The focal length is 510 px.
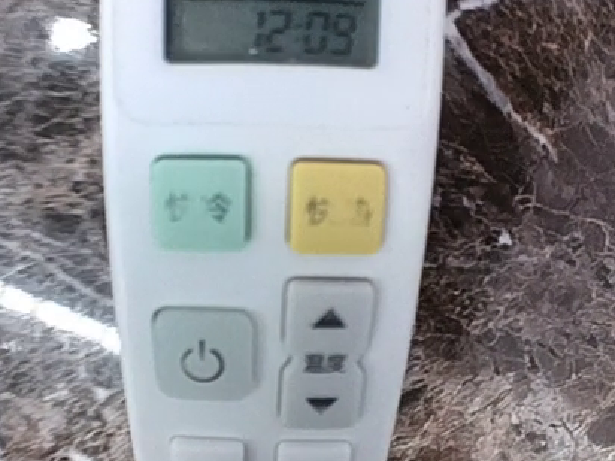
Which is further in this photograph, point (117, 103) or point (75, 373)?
point (75, 373)

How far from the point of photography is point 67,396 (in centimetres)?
14.2

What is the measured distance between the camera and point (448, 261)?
13.3cm

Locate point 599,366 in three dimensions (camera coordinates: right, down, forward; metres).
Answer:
(0.092, 0.040, 0.139)

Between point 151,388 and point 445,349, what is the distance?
3.90 inches

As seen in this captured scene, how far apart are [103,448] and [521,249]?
0.461ft

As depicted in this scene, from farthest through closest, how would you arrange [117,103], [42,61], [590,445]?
1. [590,445]
2. [42,61]
3. [117,103]

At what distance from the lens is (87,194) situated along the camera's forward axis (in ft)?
0.425

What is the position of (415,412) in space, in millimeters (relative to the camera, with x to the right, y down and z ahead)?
(33, 53, 142)

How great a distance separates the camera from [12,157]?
5.01 inches

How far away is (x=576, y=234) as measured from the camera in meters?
0.131

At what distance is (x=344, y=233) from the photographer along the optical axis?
0.179 ft

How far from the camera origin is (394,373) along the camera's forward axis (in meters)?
0.060

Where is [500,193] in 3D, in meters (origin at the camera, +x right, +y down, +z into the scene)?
(0.051, -0.010, 0.129)

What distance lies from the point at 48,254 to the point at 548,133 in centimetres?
14.2

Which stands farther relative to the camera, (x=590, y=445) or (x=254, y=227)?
(x=590, y=445)

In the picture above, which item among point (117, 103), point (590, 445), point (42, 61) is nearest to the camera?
point (117, 103)

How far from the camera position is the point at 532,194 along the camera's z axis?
0.129 metres

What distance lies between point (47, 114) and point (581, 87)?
146 millimetres

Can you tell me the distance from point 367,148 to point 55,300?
11.8 centimetres

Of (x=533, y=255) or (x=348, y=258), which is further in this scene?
(x=533, y=255)

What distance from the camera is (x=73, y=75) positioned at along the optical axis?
123 mm

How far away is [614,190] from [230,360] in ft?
0.404
